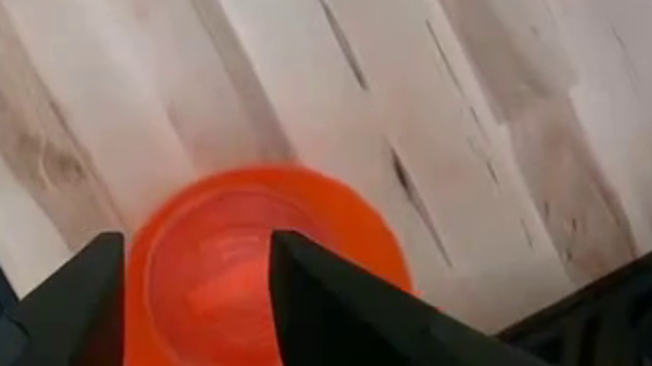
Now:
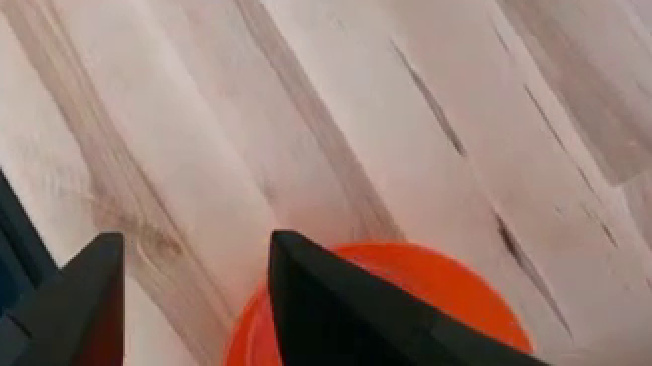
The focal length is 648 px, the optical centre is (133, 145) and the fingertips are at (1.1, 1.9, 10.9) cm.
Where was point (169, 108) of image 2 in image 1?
[77, 26]
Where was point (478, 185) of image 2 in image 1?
[376, 118]
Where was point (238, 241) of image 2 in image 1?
[140, 164]
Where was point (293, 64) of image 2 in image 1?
out of view
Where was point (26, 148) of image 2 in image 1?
out of view
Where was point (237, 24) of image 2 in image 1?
out of view
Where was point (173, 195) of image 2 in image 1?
[77, 116]
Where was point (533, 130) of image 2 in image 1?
[432, 66]
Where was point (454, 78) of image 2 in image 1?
[361, 10]
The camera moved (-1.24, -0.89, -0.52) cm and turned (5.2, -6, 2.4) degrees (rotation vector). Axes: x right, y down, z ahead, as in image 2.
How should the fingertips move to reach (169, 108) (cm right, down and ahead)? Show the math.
In image 1: (77, 26)
Lens distortion: small
With the camera's turn undone = (77, 26) rotated by (-5.2, 6, -2.4) degrees = (142, 87)
Parallax in x = 142 - 169 = -27 px
Pixels from centre = 142 - 133 = 9 px
Depth = (focal length · move right - pixels from centre · move ahead) / parallax = (648 · (-1.24) - 9 · (-0.52)) / (-27) = (-803.52 - (-4.68)) / (-27) = -798.84 / (-27) = 29.6 cm
Right of the camera = (x - centre x) · depth / focal length = (169 - 133) · 29.6 / 648 = 1.6 cm
Down from the camera = (y - centre y) · depth / focal length = (108 - 145) · 29.6 / 648 = -1.7 cm
From the fingertips = (right, down, depth) - fingertips = (1.6, -1.7, 29.6) - (1.1, 1.9, 10.9) = (0.5, -3.6, 18.7) cm
Is that point where the fingertips would close? no
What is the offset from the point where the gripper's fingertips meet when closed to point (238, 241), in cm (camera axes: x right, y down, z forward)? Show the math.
In image 1: (140, 164)
Lens distortion: small
With the camera's turn undone = (140, 164) rotated by (-5.2, 6, -2.4) degrees = (211, 222)
Parallax in x = 211 - 238 = -27 px
Pixels from centre = 211 - 133 = 78 px
Depth = (focal length · move right - pixels from centre · move ahead) / parallax = (648 · (-1.24) - 78 · (-0.52)) / (-27) = (-803.52 - (-40.56)) / (-27) = -762.96 / (-27) = 28.3 cm
Right of the camera = (x - centre x) · depth / focal length = (238 - 133) · 28.3 / 648 = 4.6 cm
Down from the camera = (y - centre y) · depth / focal length = (241 - 145) · 28.3 / 648 = 4.2 cm
From the fingertips = (right, down, depth) - fingertips = (4.6, 4.2, 28.3) - (1.1, 1.9, 10.9) = (3.5, 2.3, 17.4) cm
Is that point where the fingertips would close? no
